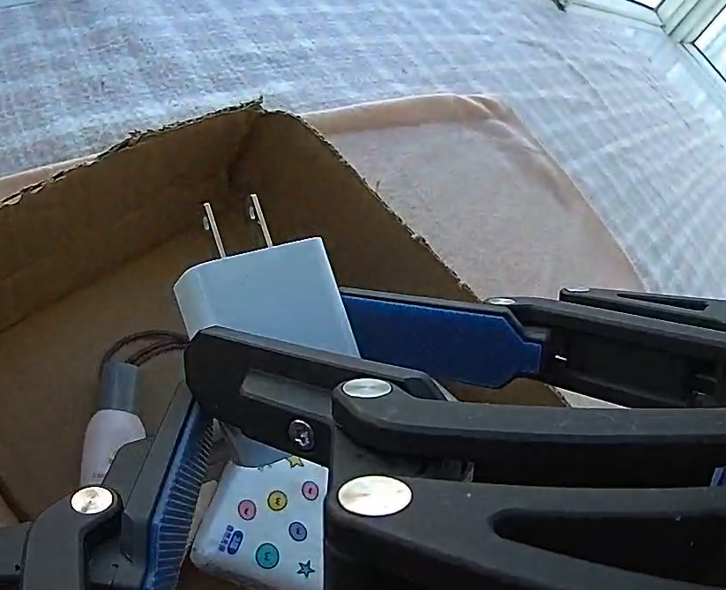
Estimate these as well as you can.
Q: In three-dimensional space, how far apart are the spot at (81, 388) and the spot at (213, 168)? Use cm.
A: around 10.6 centimeters
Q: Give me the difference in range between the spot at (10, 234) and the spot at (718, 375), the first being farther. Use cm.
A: around 4.9 centimeters
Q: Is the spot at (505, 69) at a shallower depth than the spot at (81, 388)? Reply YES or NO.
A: NO
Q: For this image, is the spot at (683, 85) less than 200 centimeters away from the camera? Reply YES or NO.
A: YES
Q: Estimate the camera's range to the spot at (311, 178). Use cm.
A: around 22.1 centimeters
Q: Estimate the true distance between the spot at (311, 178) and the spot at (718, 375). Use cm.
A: around 17.0 centimeters
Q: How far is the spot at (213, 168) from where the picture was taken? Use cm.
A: around 22.0 centimeters
